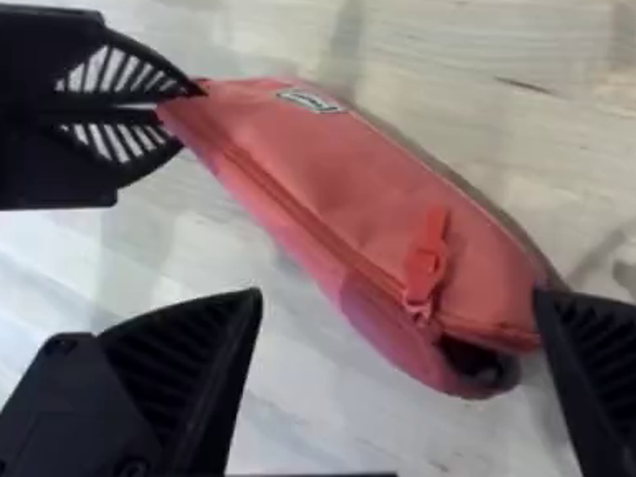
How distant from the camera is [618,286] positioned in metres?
0.27

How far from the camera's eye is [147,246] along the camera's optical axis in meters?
0.45

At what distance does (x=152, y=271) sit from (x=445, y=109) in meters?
0.24

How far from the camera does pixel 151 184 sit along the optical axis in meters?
0.45

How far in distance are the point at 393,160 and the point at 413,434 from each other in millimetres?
156

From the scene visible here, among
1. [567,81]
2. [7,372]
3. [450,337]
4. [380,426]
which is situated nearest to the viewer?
[450,337]

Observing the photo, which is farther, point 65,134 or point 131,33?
point 131,33

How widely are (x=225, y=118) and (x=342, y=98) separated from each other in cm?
9.0

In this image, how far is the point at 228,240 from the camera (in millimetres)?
411

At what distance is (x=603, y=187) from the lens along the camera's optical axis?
0.28m

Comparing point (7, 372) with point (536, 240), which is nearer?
point (536, 240)

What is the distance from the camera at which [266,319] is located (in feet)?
1.29

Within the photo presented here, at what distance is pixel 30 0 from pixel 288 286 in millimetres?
337

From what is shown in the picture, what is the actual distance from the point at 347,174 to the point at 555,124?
0.11m

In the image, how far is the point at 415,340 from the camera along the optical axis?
24.3cm

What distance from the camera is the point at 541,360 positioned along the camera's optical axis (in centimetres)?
29.6

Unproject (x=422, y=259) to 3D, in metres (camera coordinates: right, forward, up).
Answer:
(0.044, 0.251, -0.009)

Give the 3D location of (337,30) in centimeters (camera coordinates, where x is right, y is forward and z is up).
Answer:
(1.2, 36.1, 12.3)

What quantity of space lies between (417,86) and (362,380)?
17.2 centimetres

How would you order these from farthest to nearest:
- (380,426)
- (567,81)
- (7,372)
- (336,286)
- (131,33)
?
(7,372) > (131,33) > (380,426) > (567,81) > (336,286)

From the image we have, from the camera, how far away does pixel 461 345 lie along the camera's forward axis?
247 millimetres

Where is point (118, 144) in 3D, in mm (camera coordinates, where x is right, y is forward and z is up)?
(-98, 313, 46)

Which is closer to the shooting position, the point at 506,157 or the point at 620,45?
the point at 620,45
